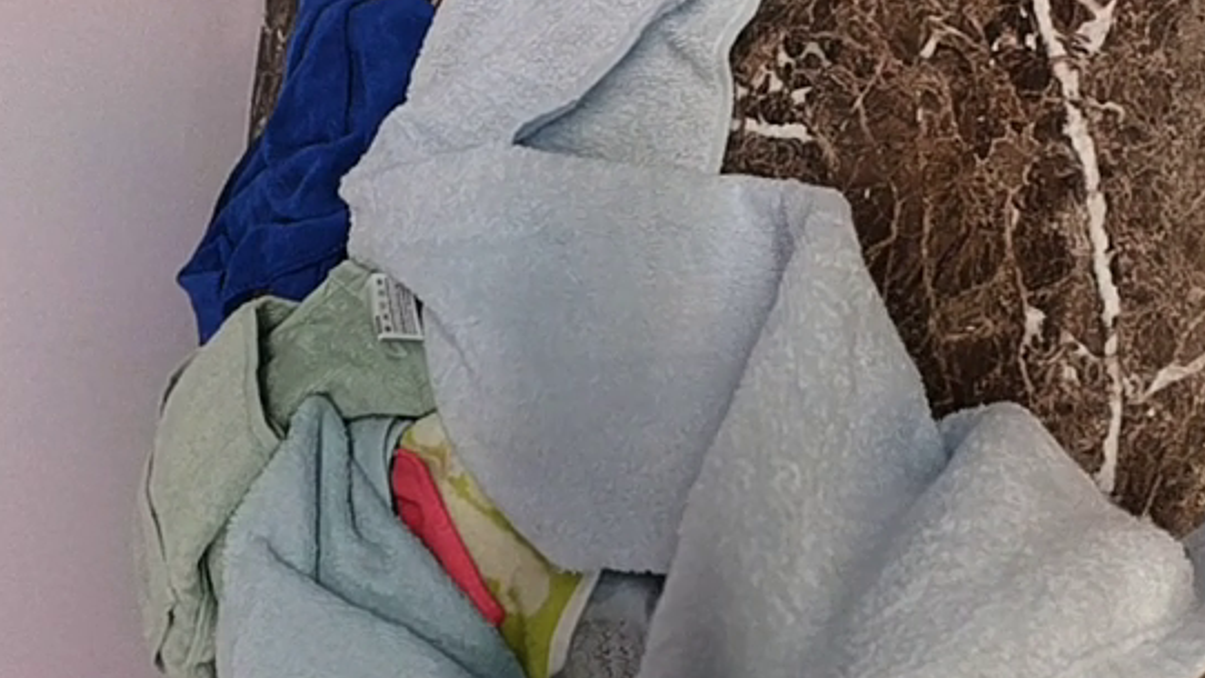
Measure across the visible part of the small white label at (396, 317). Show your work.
Actual size ≈ 2.6 cm
Edge pixels: (390, 278), (400, 340)
Size in the image = √((400 - 390)² + (340 - 278)²) = 63 px
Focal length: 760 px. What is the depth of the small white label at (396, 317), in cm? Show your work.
Depth = focal length · actual size / size in the image = 760 · 2.6 / 63 = 31.4 cm
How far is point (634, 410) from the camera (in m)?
0.254
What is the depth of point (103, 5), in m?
0.365
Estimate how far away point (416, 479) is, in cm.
30.6
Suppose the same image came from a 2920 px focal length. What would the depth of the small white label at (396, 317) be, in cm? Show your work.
Depth = focal length · actual size / size in the image = 2920 · 2.6 / 63 = 120.5 cm
